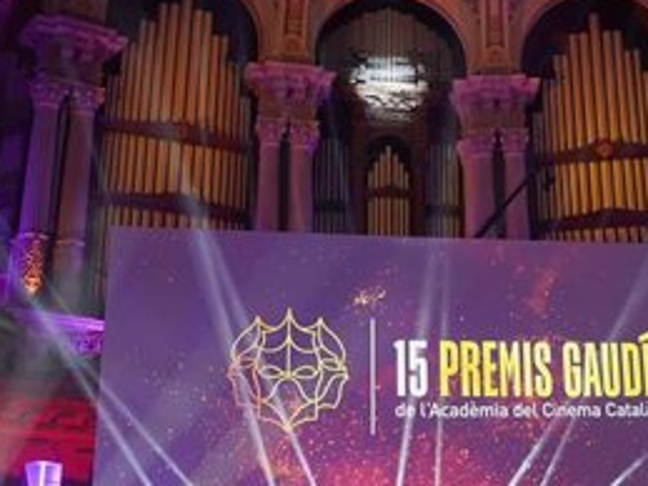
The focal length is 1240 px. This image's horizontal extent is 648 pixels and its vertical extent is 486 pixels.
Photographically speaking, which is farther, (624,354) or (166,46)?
(166,46)

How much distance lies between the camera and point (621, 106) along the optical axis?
22158 mm

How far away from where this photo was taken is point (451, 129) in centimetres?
2296

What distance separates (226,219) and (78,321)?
3.24m

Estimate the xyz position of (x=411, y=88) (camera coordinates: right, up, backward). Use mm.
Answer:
(1644, 2893, -23139)

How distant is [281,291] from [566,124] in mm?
7908

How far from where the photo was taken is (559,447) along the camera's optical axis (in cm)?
1692

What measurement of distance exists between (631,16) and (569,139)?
293 centimetres

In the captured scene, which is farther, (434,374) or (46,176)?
(46,176)

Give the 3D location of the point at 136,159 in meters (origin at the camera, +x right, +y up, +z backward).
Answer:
(-3.06, 1.41, -20.98)

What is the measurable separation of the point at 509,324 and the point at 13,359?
691 cm

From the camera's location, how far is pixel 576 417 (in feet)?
56.1

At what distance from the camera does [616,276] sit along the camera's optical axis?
17.7m

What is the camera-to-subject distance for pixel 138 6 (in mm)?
22403

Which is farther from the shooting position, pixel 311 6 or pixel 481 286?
pixel 311 6

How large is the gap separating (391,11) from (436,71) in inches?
57.1

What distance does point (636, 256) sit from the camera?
17864 mm

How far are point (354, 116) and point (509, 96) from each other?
3.02m

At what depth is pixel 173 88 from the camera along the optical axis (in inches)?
852

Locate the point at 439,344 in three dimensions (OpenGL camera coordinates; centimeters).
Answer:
(158, -138, -1702)

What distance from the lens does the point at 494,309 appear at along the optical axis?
17.3 metres
